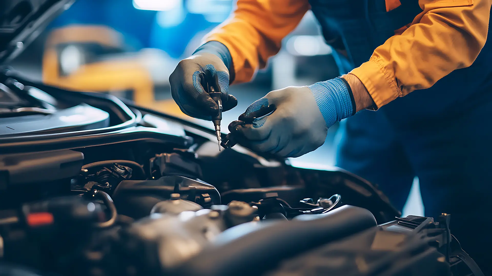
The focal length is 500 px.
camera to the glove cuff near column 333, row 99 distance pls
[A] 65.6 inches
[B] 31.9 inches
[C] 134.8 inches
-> B
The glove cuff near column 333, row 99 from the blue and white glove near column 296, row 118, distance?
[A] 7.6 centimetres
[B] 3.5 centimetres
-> A
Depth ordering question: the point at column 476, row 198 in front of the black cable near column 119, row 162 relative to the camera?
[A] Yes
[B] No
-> B
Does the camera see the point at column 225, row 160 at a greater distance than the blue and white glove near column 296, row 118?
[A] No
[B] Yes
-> B
